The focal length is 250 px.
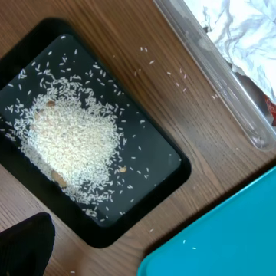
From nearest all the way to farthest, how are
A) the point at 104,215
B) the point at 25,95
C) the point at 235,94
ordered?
the point at 235,94, the point at 25,95, the point at 104,215

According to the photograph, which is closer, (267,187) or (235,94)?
(235,94)

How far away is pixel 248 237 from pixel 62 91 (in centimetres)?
36.6

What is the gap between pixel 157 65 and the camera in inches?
13.85

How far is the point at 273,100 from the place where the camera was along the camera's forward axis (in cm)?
30.0

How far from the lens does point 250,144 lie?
0.363 meters

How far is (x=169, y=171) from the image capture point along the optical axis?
37.4 centimetres

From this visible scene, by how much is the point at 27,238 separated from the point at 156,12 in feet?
1.092

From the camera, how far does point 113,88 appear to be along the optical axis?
1.175 ft

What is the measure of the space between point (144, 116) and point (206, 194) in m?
0.155

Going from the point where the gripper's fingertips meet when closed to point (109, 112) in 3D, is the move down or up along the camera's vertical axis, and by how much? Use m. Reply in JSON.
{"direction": "up", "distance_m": 0.070}

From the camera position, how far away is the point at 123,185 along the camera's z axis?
0.382m

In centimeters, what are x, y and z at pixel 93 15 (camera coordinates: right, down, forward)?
(-5.9, -16.6, 34.6)

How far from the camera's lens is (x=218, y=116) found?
35.9cm

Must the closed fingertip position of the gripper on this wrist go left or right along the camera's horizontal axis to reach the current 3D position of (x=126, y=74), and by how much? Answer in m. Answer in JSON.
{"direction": "left", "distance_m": 0.029}

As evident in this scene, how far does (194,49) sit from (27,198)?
12.88 inches

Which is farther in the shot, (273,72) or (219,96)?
(219,96)

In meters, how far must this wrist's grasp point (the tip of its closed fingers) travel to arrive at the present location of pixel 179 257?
0.347

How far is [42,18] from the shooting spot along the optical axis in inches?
13.83

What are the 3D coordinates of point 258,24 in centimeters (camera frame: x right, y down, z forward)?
(14.9, -14.2, 28.9)

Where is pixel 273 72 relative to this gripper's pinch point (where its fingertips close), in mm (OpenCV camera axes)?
(155, -116, 194)

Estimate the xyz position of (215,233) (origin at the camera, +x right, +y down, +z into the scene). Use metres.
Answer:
(0.125, 0.154, 0.387)

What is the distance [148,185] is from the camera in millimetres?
380

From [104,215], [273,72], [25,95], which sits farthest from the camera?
[104,215]

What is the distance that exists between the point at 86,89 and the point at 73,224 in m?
0.192

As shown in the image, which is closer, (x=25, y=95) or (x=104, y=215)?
(x=25, y=95)

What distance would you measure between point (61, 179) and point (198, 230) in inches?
8.86
